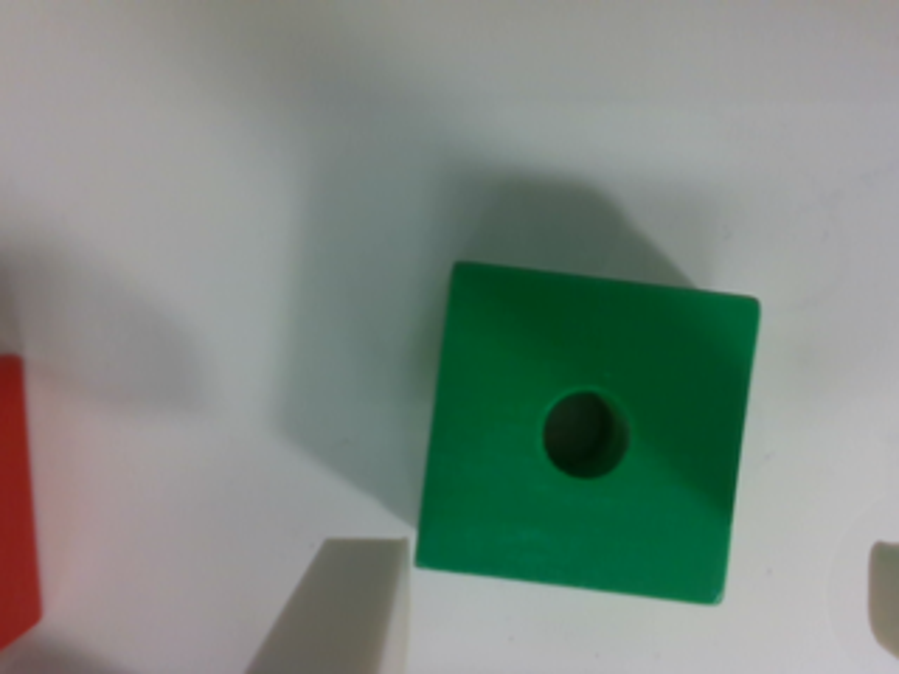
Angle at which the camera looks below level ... 89°
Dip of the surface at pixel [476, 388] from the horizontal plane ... 0°
